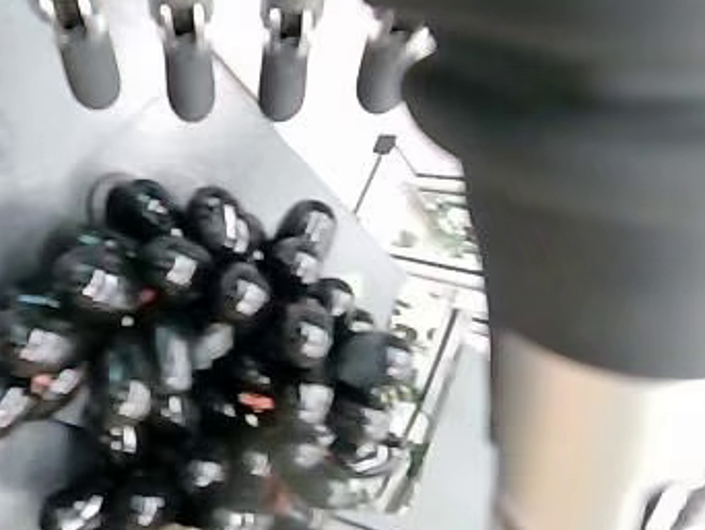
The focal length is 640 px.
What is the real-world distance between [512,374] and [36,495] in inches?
8.56

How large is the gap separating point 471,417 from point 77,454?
384 mm

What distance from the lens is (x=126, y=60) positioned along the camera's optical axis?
0.758 feet

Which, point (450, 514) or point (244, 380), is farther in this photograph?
point (450, 514)

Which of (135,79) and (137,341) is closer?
(137,341)

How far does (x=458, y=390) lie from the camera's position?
53.0 centimetres

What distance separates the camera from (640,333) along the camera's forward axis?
0.207ft

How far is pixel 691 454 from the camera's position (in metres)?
0.070

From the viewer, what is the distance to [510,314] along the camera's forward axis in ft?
0.231

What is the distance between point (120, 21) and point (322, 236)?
106mm

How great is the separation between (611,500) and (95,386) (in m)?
0.152

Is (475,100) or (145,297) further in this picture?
(145,297)

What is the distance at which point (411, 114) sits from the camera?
2.83 inches

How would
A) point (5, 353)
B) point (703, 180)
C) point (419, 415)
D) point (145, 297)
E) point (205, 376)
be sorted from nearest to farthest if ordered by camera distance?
1. point (703, 180)
2. point (5, 353)
3. point (145, 297)
4. point (205, 376)
5. point (419, 415)

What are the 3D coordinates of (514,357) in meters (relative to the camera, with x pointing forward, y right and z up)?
(0.073, 0.017, -0.010)

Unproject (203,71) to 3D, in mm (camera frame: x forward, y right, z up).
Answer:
(161, -38, 49)

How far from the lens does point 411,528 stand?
50.1 cm

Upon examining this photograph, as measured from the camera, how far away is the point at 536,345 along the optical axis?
2.72 inches

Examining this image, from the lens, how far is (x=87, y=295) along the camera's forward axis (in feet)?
0.596

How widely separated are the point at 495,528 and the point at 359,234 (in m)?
0.283

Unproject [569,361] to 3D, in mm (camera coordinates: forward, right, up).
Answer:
(67, 21, -10)

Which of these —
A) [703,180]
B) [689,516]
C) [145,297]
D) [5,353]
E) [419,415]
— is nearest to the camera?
[703,180]

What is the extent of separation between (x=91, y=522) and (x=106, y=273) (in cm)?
9.3
